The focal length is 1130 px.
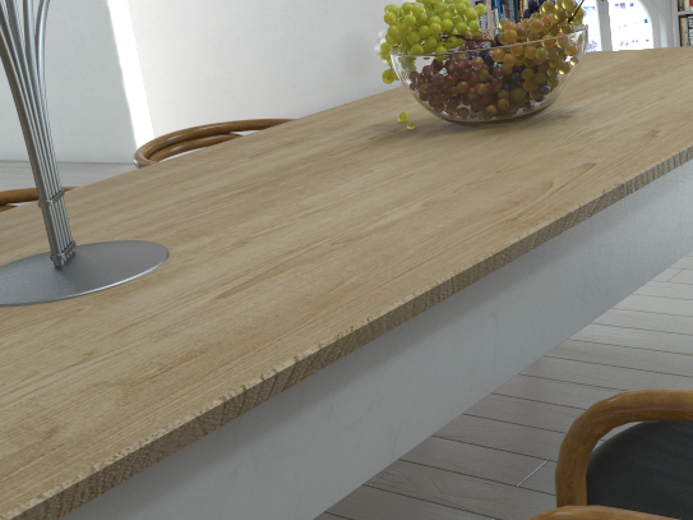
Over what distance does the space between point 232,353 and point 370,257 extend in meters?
0.30

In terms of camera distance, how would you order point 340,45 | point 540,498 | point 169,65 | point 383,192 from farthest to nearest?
point 340,45
point 169,65
point 540,498
point 383,192

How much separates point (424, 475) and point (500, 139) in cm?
91

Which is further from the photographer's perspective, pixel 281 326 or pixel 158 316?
pixel 158 316

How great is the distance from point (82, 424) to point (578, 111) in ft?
4.39

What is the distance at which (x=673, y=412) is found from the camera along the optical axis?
108 cm

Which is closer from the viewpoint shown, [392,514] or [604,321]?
[392,514]

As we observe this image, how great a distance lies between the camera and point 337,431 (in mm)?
1159

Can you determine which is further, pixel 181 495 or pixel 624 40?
pixel 624 40

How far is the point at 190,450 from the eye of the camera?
1009 millimetres

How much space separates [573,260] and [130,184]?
2.86 ft

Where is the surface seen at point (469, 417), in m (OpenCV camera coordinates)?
(0.30, 0.38, 2.77)

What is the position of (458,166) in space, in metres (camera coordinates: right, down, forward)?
(0.18, -0.15, 1.76)

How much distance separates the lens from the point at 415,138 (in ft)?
6.71

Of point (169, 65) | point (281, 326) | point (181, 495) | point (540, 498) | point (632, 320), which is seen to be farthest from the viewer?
point (169, 65)

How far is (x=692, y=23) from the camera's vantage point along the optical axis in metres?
9.15

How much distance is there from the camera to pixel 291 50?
25.6 ft

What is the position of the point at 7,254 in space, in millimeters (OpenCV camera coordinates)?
(-486, -7, 1633)

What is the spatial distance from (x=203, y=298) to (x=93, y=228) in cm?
50

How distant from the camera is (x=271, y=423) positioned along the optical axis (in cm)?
108

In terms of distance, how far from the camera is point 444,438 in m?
2.68

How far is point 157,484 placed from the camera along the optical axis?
0.98 m

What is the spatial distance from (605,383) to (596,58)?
31.9 inches
